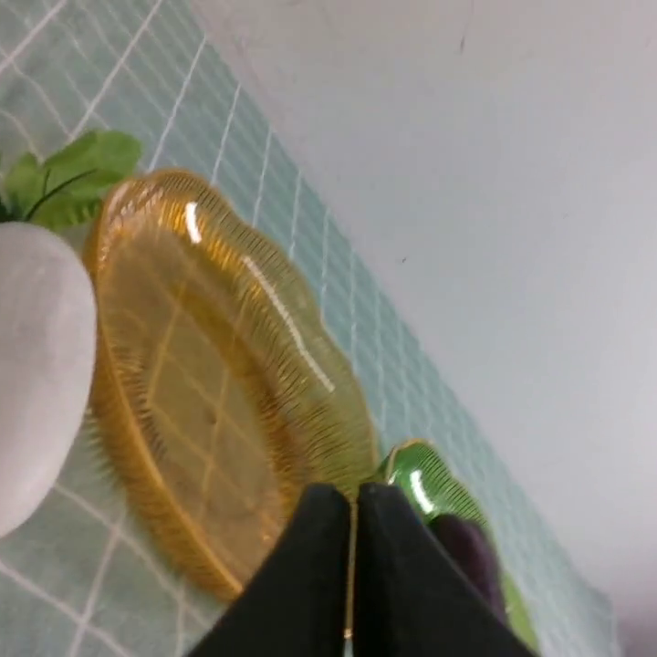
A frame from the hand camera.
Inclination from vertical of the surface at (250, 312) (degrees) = 52°
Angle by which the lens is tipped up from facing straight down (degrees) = 72°
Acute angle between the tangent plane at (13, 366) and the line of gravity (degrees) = 61°
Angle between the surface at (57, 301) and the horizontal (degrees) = 8°
